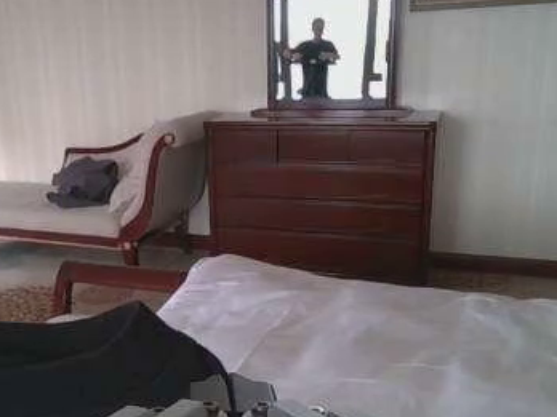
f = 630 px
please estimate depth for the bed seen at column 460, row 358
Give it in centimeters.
Roughly 131.1 cm from the viewpoint.

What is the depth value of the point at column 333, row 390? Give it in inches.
Estimated at 45.9 in.

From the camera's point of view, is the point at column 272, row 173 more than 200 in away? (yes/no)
no

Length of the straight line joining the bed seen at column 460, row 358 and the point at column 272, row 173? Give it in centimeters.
Straight line: 206.7 cm.

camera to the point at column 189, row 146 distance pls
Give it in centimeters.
It's 335.6 cm away.

